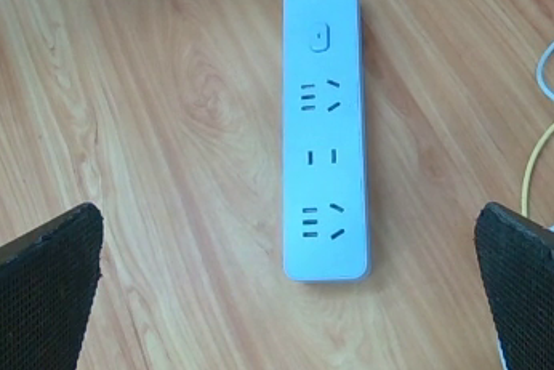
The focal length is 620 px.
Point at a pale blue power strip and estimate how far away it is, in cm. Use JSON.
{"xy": [324, 90], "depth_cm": 34.2}
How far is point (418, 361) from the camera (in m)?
0.316
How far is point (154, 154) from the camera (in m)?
0.385
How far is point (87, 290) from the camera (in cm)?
13.9
